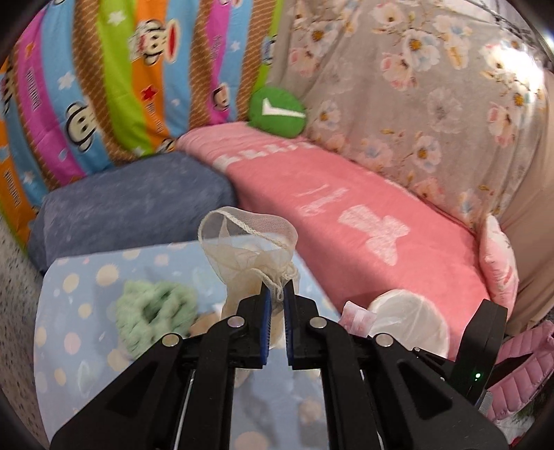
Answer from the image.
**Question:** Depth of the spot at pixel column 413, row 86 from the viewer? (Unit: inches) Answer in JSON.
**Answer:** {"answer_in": 27.1}

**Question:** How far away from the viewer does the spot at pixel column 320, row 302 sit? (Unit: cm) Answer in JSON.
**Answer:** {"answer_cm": 43.3}

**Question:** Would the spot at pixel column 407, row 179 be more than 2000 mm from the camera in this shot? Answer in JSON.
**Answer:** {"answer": false}

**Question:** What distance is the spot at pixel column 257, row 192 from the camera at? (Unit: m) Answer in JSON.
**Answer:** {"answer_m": 0.697}

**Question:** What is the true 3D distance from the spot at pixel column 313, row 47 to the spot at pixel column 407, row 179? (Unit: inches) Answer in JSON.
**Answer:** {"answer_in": 34.7}

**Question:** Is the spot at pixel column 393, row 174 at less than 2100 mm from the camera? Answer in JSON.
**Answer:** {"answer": true}

